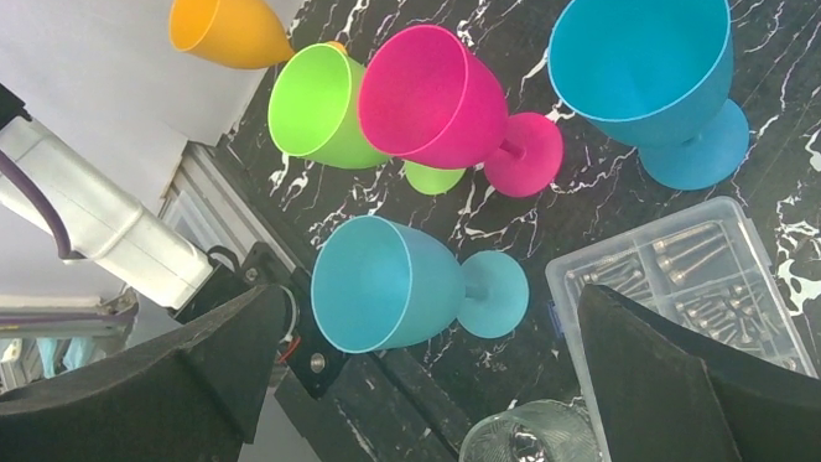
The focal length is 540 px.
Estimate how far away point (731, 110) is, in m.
0.375
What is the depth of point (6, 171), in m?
0.327
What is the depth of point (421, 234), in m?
0.344
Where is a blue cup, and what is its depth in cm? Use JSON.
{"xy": [642, 57], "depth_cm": 32.1}
